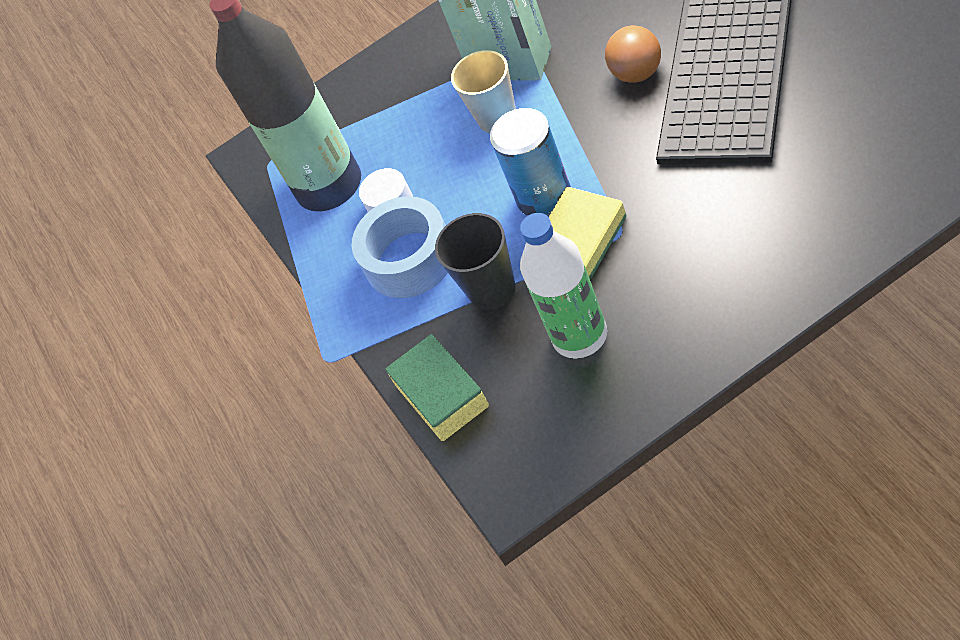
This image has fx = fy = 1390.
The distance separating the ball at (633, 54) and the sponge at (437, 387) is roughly forty-seven centimetres.
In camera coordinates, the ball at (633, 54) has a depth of one hundred sixty-two centimetres.
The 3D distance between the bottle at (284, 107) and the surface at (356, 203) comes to eighteen centimetres.
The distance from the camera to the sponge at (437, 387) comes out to one hundred forty-six centimetres.
